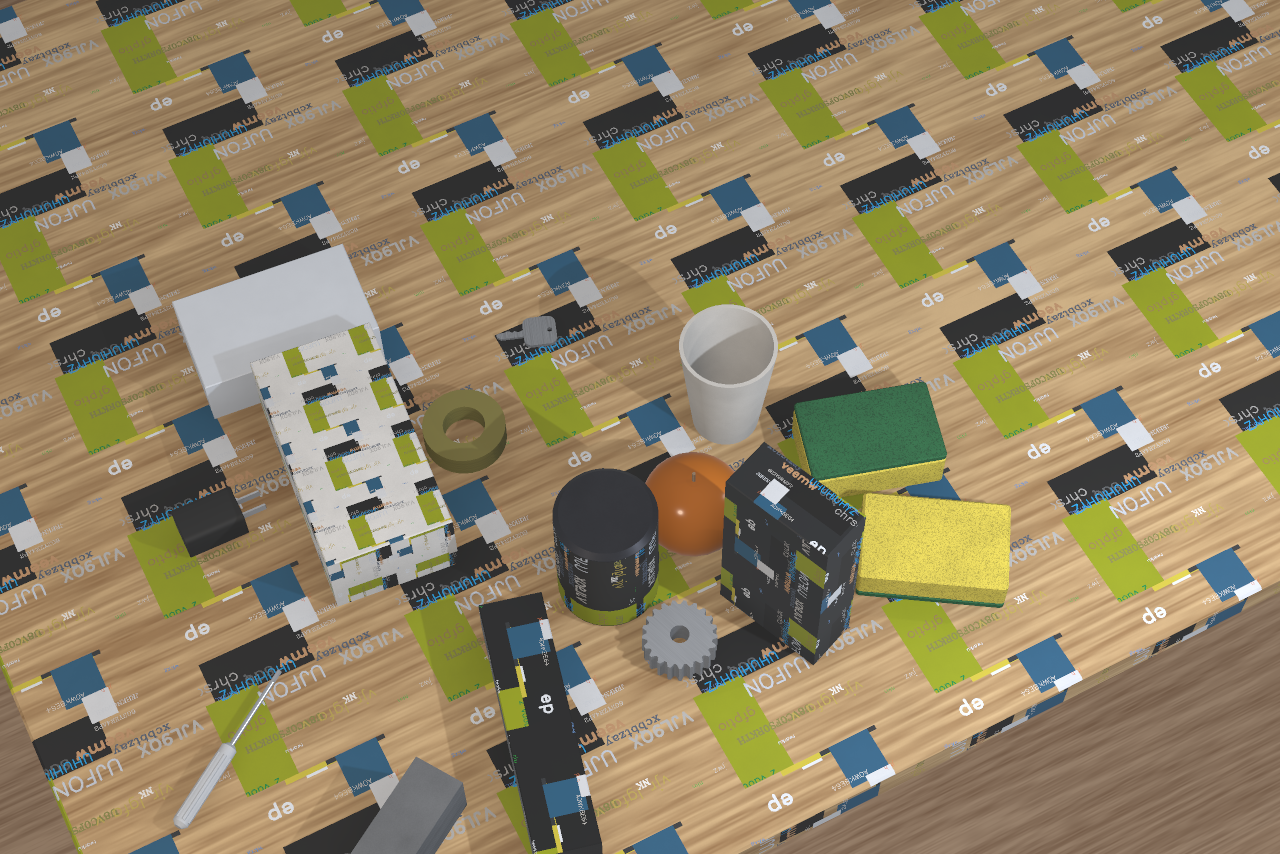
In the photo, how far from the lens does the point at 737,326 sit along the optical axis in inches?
68.06

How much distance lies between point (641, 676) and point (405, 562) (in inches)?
7.47

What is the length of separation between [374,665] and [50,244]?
0.47m

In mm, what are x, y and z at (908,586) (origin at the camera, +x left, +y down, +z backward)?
(-194, 115, -1682)

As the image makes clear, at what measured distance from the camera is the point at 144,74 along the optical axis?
6.420ft

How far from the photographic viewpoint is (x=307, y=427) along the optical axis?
170.4cm

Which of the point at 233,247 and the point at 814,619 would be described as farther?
the point at 233,247

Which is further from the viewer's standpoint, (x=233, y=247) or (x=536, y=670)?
(x=233, y=247)

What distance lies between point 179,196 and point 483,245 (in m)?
0.25

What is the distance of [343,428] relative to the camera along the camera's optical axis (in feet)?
5.59

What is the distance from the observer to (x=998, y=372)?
1800mm

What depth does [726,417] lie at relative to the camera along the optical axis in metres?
1.72

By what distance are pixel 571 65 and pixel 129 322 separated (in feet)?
1.41

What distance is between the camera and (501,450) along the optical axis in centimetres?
176.3

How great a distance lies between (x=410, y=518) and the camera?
166.5cm

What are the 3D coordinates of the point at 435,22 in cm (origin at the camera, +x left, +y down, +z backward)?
(17.4, -34.5, -198.3)

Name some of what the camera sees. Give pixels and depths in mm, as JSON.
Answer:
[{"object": "cup", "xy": [727, 359], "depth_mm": 1761}]
